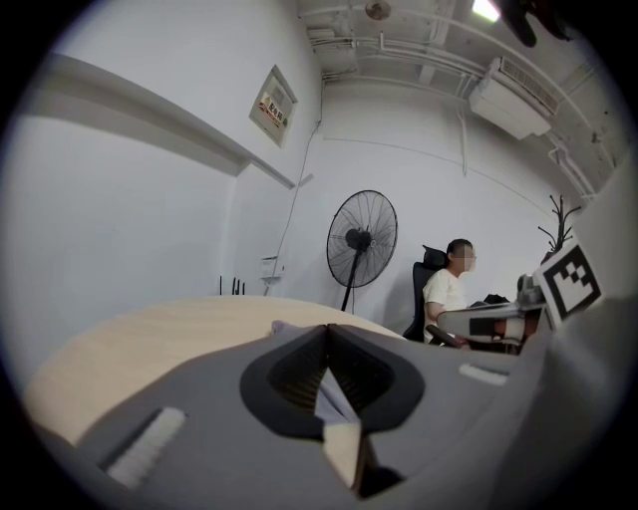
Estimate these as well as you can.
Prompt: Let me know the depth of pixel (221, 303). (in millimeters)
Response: 442mm

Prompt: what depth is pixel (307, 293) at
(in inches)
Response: 65.4in

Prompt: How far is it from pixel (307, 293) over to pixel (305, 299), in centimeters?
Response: 8.0cm

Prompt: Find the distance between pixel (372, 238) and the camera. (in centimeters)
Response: 117.5cm

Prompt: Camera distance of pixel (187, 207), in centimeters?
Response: 65.4cm

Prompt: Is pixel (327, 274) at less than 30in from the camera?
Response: No

